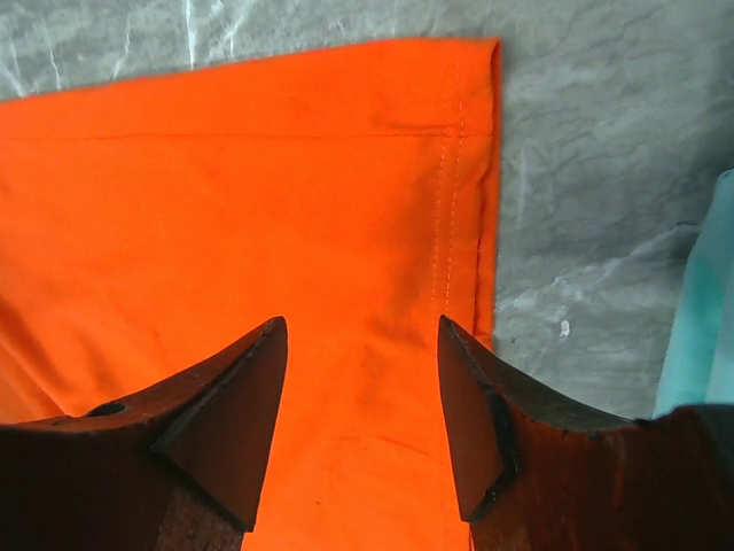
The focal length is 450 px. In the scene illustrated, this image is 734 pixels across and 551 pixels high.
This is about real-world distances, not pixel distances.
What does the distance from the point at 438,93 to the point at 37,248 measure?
0.817 ft

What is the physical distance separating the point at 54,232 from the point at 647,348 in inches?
11.96

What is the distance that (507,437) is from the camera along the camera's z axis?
6.8 cm

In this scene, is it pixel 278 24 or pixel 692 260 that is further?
pixel 278 24

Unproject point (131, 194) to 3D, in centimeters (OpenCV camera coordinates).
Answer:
(-12.3, -3.9, 22.4)

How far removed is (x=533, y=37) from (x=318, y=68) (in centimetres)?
7.8

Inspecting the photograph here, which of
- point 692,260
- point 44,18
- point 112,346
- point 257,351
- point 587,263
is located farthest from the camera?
point 112,346

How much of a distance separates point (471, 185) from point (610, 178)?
0.048 m

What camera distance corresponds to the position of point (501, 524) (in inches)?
2.92

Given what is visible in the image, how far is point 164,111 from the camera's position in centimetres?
19.9

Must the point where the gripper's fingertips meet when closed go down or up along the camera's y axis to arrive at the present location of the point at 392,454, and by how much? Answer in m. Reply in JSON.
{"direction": "down", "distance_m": 0.077}

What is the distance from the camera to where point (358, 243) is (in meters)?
0.195

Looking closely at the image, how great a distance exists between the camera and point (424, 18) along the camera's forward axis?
156 mm

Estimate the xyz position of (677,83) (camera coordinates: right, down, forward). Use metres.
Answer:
(0.095, -0.060, 0.141)

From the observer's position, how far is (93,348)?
283 mm

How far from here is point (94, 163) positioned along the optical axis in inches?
8.83

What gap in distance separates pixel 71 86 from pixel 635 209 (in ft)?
0.827

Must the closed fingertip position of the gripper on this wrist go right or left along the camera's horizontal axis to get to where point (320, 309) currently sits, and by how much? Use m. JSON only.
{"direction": "left", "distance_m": 0.021}

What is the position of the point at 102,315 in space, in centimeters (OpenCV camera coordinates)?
(-16.5, 2.5, 27.0)

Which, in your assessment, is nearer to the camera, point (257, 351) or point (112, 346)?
point (257, 351)

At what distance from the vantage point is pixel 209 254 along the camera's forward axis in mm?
225

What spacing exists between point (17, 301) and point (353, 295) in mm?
237

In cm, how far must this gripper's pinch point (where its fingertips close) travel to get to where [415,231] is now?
5.5

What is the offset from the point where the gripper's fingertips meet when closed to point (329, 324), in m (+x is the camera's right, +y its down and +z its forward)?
(-0.017, 0.006, 0.069)

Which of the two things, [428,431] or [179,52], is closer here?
[179,52]

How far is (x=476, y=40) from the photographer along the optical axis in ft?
0.501

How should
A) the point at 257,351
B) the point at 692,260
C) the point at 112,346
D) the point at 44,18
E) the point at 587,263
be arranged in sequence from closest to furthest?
the point at 257,351
the point at 692,260
the point at 587,263
the point at 44,18
the point at 112,346
